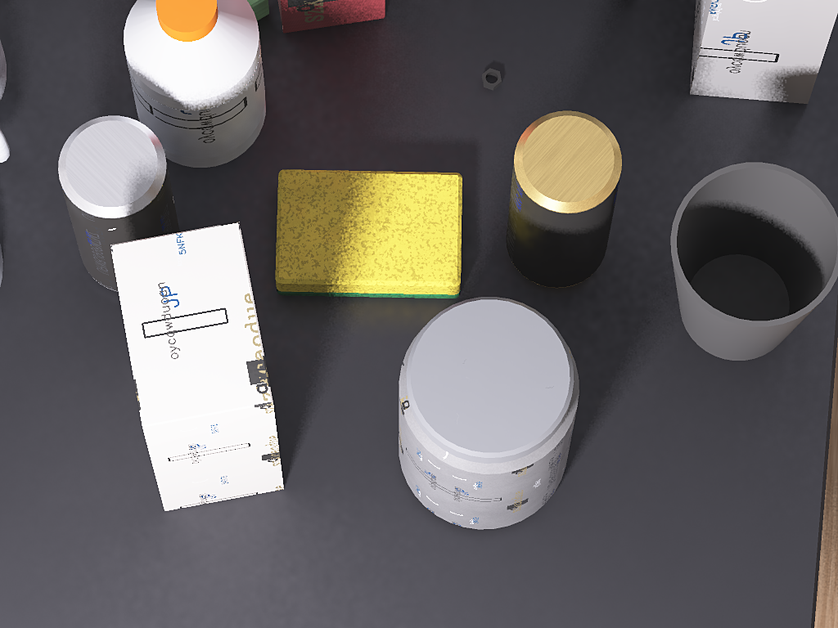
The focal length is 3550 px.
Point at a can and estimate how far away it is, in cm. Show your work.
Pixel: (114, 190)
Opposite edges: (70, 215), (170, 187)
Apparent span = √((170 − 70)² + (215 − 187)²) = 104 px
Physical span ≈ 5.2 cm
Depth = focal length × physical span / apparent span = 3550 × 5.2 / 104 = 177.5 cm
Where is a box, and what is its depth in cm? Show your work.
Pixel: (199, 365)
Opposite edges: (134, 378), (264, 355)
Apparent span = √((264 − 134)² + (378 − 355)²) = 132 px
Physical span ≈ 6.2 cm
Depth = focal length × physical span / apparent span = 3550 × 6.2 / 132 = 166.7 cm
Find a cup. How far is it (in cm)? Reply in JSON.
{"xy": [752, 257], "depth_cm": 185.8}
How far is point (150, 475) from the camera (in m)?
1.827
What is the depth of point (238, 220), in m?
1.866
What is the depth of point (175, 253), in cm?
168.2
